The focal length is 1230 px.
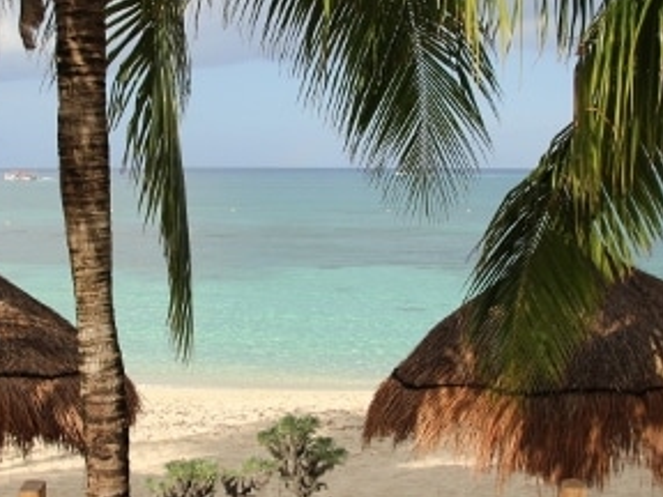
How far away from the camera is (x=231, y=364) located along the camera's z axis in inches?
912

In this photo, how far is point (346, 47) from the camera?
5149mm

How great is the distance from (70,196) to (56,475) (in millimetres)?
6424

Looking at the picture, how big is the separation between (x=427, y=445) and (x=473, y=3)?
361 centimetres

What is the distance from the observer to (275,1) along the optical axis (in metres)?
4.78

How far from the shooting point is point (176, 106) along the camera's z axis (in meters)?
5.04

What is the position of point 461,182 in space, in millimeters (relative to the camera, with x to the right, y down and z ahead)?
(565, -286, 5436)

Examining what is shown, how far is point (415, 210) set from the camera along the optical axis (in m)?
5.62

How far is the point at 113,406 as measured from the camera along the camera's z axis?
14.2ft

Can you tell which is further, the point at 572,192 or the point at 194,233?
the point at 194,233

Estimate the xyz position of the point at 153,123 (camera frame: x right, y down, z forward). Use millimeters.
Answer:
(-727, -511, 4995)

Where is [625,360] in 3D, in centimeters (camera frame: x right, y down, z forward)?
(147, 56, 629)

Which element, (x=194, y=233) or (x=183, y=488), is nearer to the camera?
(x=183, y=488)

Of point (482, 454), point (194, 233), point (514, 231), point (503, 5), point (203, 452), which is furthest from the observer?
point (194, 233)

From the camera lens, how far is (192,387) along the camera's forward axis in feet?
61.0

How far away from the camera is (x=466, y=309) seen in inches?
243

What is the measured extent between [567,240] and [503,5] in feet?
5.83

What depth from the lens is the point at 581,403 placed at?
6.12m

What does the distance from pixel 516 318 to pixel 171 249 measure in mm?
1551

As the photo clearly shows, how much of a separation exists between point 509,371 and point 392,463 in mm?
6249

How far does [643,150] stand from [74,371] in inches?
133

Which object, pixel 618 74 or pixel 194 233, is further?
pixel 194 233

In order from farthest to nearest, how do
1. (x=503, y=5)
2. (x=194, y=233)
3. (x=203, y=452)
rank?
1. (x=194, y=233)
2. (x=203, y=452)
3. (x=503, y=5)
